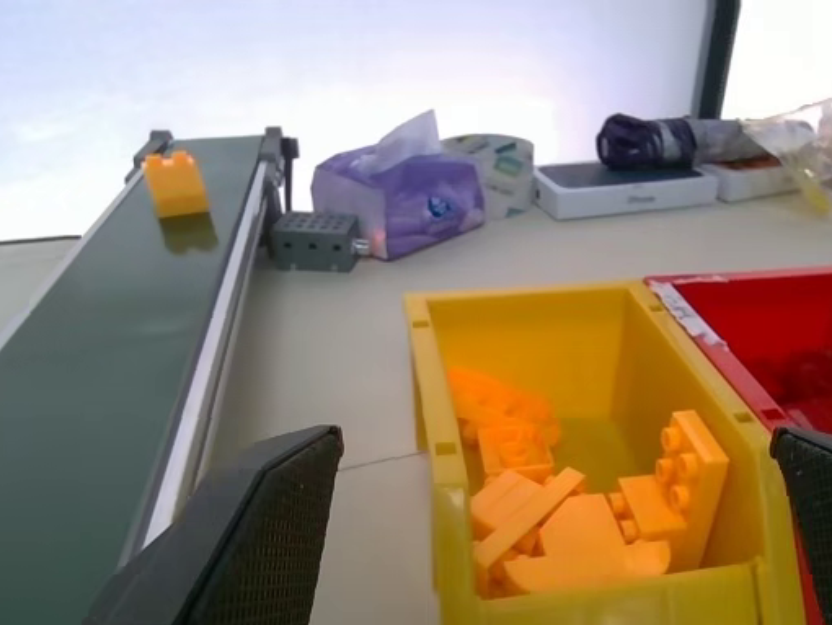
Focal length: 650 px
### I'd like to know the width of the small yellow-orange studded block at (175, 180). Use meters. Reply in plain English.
The span of the small yellow-orange studded block at (175, 180) from edge to edge is 0.033 m.

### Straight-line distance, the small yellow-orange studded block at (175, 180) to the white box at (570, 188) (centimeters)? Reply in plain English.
The distance separating the small yellow-orange studded block at (175, 180) and the white box at (570, 188) is roughly 33.9 cm.

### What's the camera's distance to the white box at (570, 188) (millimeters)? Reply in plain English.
The white box at (570, 188) sits 605 mm from the camera.

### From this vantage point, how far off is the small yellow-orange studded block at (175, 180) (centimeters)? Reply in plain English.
The distance from the camera to the small yellow-orange studded block at (175, 180) is 41.7 cm.

